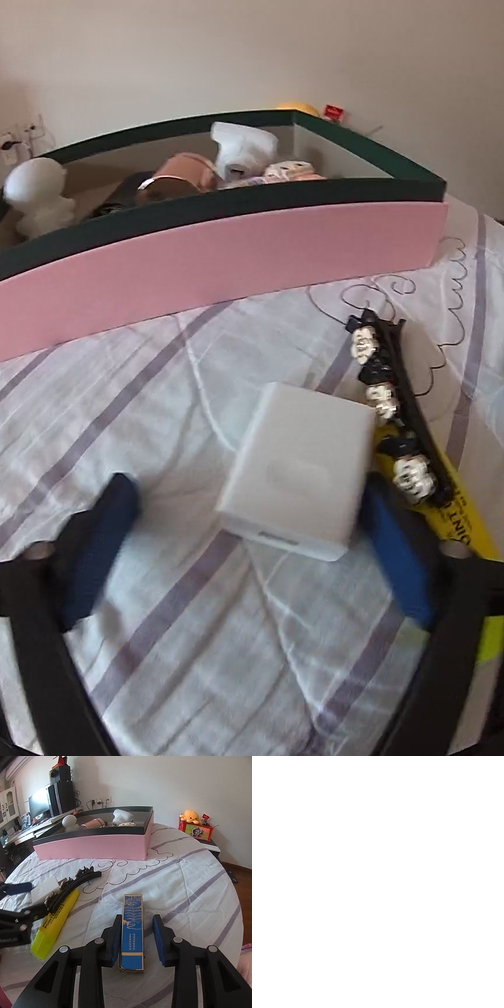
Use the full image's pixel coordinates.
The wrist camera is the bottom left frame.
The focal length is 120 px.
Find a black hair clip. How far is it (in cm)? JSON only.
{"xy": [75, 882], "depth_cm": 14.1}
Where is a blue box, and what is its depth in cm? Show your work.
Location: (132, 928)
Edge pixels: (121, 932), (143, 932)
Span in the image = 143 - 121 = 22 px
Real span ~ 1.8 cm
Distance = focal length * real span / span in the image = 120 * 1.8 / 22 = 9.8 cm
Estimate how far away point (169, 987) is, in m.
0.070
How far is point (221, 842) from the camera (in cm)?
112.4
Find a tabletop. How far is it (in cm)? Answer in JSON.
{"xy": [188, 888], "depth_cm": 14.6}
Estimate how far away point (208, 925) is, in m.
0.107
